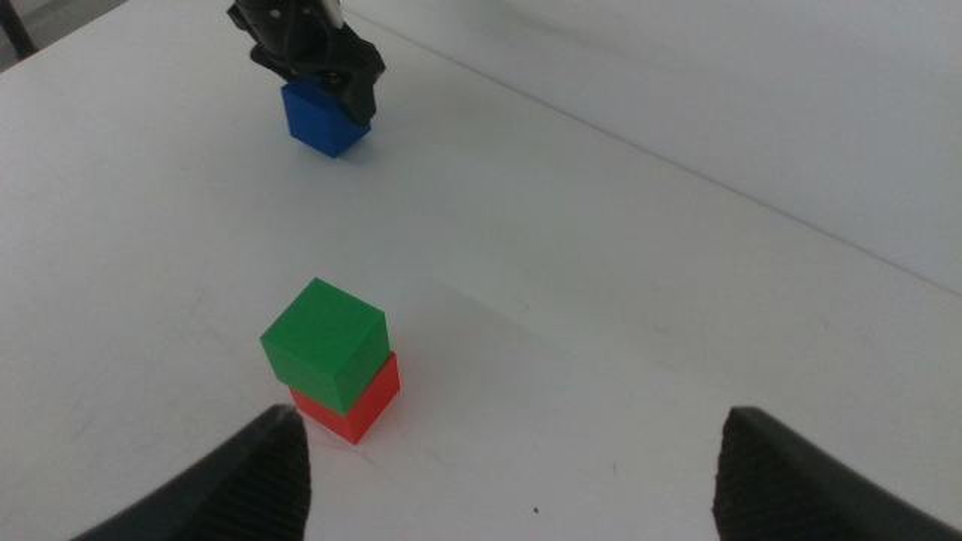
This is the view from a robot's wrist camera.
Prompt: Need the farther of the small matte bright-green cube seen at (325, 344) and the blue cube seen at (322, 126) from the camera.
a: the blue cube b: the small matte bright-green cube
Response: a: the blue cube

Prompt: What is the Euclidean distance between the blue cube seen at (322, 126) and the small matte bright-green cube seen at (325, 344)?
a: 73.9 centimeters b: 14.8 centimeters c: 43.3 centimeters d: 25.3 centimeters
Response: d: 25.3 centimeters

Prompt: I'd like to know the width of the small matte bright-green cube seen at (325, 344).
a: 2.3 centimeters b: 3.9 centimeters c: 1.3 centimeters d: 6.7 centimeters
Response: d: 6.7 centimeters

